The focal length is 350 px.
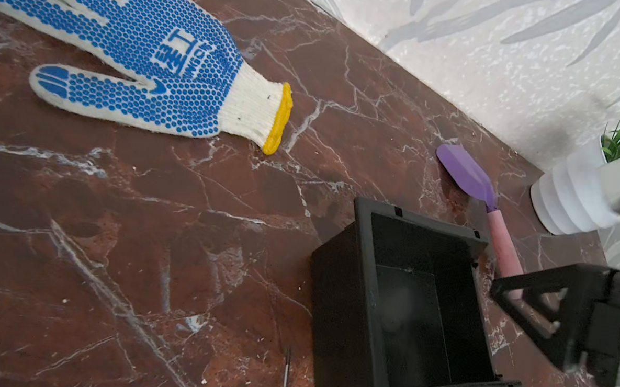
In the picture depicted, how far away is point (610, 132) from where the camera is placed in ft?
1.93

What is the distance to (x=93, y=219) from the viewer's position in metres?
0.22

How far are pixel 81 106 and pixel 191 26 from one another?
0.383 ft

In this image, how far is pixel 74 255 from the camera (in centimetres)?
20.5

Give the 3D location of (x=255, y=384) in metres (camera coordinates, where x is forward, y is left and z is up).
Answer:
(0.219, 0.034, -0.115)

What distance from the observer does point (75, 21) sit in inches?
10.28

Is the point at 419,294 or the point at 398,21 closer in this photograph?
the point at 419,294

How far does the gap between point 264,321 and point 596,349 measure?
0.21 meters

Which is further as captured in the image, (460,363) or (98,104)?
(460,363)

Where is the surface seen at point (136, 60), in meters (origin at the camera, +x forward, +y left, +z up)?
(0.274, 0.120, 0.085)

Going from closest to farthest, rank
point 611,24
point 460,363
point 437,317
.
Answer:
point 460,363 < point 437,317 < point 611,24

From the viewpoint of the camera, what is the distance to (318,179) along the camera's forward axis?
12.67 inches

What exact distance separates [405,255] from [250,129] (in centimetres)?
16.3

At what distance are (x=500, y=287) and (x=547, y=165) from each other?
0.50 m

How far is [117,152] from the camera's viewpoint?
0.797 feet

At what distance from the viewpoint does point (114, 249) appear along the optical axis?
0.22 metres

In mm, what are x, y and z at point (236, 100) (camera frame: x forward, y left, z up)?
(299, 56, 68)

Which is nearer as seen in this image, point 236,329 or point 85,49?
point 236,329

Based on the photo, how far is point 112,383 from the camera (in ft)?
0.61

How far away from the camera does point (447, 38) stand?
1.613 ft

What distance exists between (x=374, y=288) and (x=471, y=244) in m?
0.13

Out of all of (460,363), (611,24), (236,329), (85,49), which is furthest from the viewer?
(611,24)

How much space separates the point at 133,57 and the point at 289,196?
0.14 m
